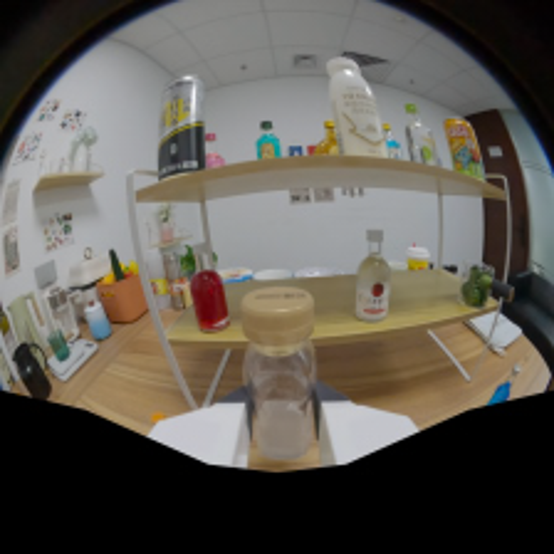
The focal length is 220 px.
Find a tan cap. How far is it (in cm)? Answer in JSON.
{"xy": [273, 315], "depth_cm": 8.6}
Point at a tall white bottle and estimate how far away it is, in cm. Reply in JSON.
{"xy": [359, 127], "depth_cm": 15.5}
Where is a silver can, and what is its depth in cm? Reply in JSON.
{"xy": [181, 149], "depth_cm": 17.0}
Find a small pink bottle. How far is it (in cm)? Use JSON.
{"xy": [216, 157], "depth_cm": 28.1}
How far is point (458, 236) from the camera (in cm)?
184.0
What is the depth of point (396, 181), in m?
0.235
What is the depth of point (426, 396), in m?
0.247
